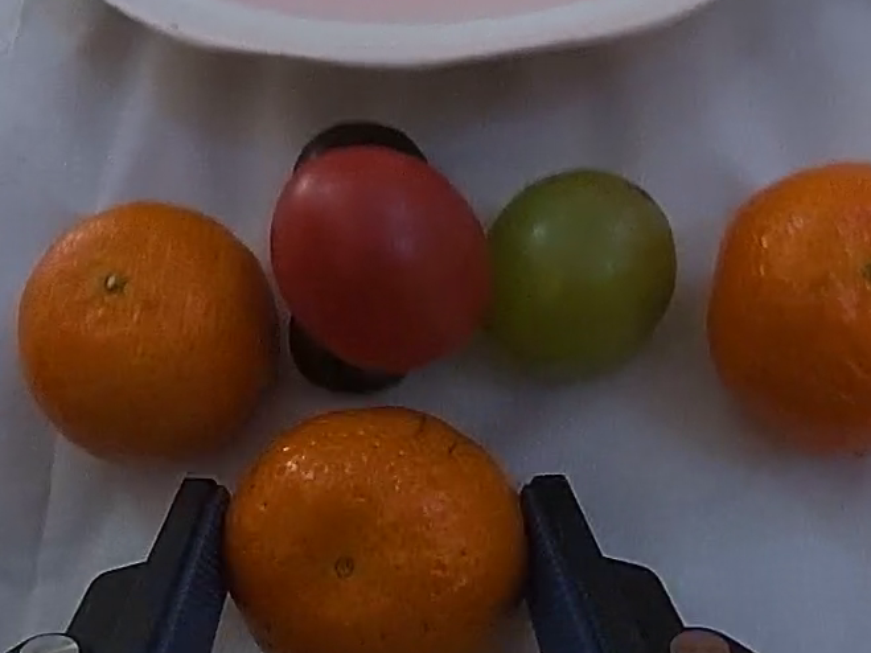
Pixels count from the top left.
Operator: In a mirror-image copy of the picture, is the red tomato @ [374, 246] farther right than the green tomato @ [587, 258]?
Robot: yes
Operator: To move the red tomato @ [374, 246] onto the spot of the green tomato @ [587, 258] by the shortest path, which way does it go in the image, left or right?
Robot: right
